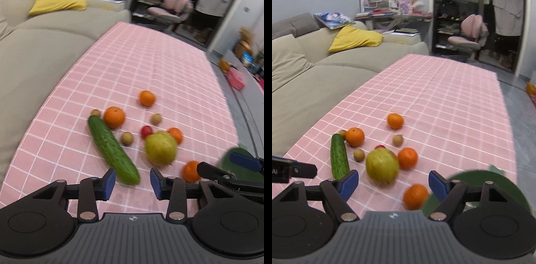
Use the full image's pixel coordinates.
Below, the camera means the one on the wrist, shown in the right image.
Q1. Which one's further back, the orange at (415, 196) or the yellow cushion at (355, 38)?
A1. Checking the orange at (415, 196) against the yellow cushion at (355, 38), the farther from the camera turns out to be the yellow cushion.

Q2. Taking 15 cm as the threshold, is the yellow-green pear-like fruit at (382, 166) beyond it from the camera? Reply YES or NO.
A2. YES

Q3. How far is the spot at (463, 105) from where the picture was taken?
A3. The spot at (463, 105) is at a depth of 50.3 cm.

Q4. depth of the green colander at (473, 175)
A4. The z-distance from the camera to the green colander at (473, 175) is 21.9 cm.

